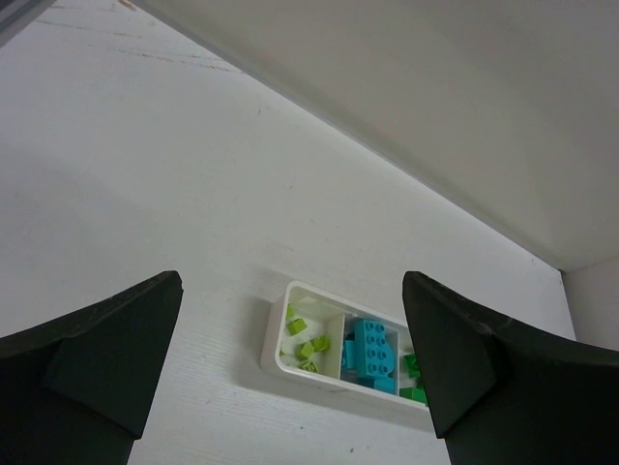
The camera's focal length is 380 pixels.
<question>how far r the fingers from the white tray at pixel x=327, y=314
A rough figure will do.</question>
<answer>From the end effector fingertips to the white tray it is 13 inches.</answer>
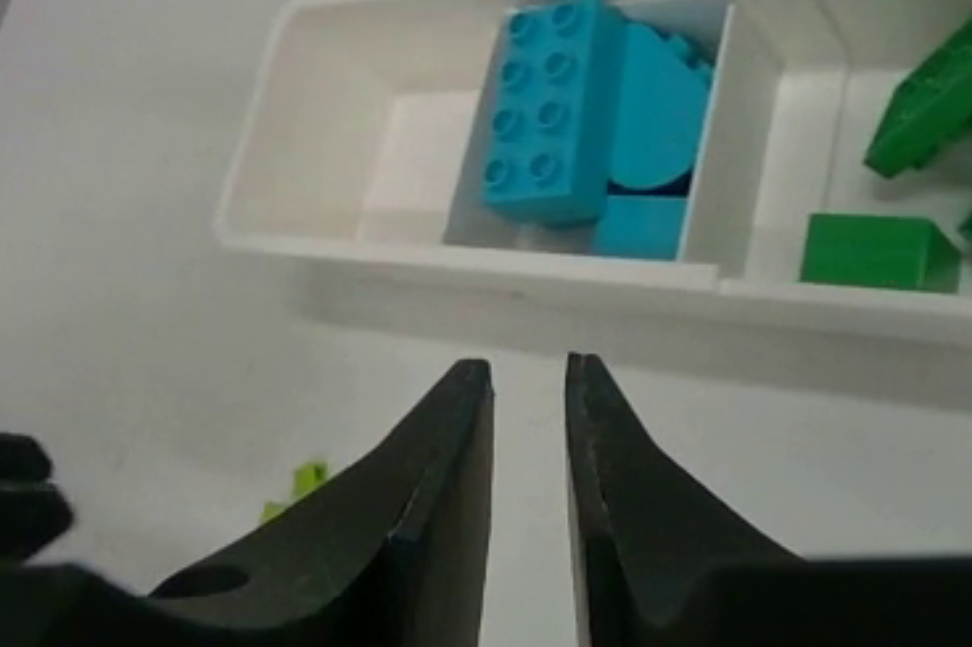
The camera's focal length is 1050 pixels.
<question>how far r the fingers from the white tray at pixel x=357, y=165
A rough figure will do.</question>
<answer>From the end effector fingertips to the white tray it is 11 inches.</answer>
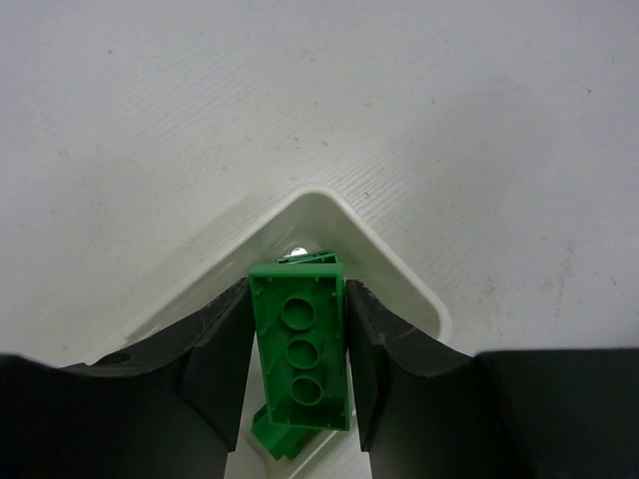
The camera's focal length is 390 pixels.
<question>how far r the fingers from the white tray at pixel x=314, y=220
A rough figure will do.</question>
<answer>From the end effector fingertips to the white tray it is 2 inches.</answer>
